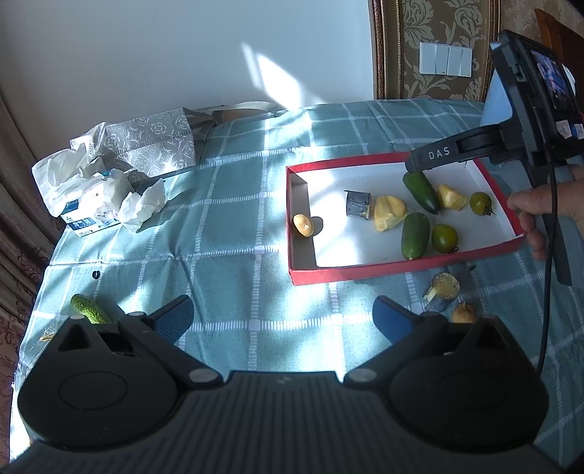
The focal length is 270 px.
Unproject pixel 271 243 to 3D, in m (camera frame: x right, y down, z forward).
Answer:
(-0.014, 0.015, 0.353)

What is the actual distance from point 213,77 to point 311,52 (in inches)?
10.84

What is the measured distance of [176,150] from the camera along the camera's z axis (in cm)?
47.9

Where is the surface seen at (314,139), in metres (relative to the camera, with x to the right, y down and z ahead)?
(0.060, -0.174, 0.492)

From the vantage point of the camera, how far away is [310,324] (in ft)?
0.910

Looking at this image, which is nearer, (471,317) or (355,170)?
(471,317)

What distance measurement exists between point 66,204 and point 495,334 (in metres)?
0.582

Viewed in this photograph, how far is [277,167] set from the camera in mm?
454

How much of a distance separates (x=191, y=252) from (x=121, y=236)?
0.161 meters

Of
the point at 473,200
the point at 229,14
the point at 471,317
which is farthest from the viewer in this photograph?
the point at 229,14

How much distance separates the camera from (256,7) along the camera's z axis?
1.654 feet

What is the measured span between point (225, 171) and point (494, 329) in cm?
46.5

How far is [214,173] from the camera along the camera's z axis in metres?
0.474

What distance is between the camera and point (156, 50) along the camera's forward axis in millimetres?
567

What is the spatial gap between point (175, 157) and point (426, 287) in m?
0.470

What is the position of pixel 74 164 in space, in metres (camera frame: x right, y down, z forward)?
(-0.402, -0.128, 0.400)

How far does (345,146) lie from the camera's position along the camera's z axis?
1.520ft

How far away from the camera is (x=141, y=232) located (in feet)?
1.364

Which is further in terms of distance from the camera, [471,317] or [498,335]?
[471,317]

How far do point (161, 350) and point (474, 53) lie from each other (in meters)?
0.874

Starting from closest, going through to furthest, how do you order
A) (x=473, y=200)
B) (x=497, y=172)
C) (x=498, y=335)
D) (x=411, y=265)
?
(x=498, y=335) → (x=411, y=265) → (x=473, y=200) → (x=497, y=172)

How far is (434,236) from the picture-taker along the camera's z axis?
289mm

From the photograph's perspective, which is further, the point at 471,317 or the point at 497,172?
the point at 497,172
